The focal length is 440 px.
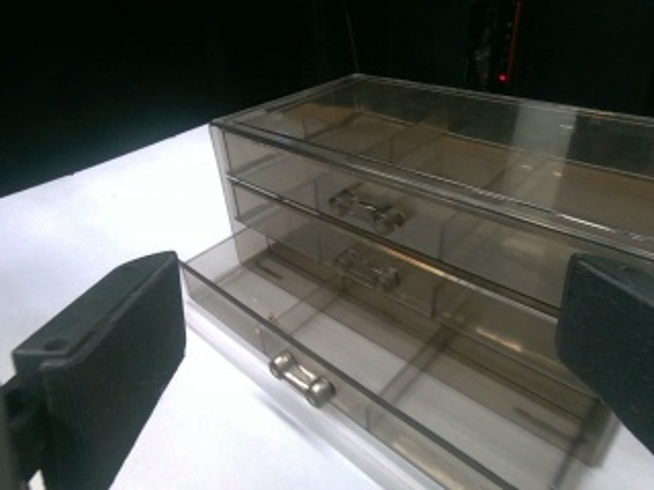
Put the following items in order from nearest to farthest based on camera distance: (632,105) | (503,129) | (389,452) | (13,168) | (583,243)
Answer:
(583,243) → (389,452) → (503,129) → (13,168) → (632,105)

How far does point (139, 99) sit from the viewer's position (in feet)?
3.723

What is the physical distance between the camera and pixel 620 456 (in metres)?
0.188

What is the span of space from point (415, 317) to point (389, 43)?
146.4 cm

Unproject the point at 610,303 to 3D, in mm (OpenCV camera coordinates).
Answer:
(52, 11, 81)

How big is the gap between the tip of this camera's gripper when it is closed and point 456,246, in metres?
0.082

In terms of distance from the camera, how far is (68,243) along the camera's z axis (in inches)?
13.97

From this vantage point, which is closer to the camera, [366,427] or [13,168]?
[366,427]

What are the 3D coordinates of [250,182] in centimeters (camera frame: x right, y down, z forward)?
(-4.6, -3.7, 26.4)

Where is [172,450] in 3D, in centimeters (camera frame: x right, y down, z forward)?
(-7.1, 9.4, 20.1)

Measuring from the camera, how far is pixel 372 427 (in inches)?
7.70

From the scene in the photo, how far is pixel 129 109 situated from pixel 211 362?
1.062m

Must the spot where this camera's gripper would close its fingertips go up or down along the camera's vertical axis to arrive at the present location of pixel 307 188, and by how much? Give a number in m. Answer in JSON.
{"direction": "up", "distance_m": 0.038}

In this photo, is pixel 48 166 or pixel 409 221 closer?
pixel 409 221

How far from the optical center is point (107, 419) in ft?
0.214

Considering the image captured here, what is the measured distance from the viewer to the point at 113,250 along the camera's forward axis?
343 millimetres

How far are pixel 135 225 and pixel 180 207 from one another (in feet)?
0.139

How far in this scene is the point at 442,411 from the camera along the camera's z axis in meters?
0.208

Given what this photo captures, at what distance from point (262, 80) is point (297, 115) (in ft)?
4.204

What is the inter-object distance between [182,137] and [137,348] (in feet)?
1.677

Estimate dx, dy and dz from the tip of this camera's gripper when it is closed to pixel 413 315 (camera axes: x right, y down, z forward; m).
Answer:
(0.043, 0.032, 0.144)

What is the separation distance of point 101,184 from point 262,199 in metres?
0.266

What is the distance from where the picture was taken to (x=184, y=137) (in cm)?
54.0

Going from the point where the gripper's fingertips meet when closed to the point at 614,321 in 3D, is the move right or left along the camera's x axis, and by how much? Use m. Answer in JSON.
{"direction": "right", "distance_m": 0.045}

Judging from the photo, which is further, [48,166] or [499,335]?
[48,166]

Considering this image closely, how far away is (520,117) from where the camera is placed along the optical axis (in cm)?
25.7

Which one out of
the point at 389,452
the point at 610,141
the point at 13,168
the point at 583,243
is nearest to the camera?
the point at 583,243
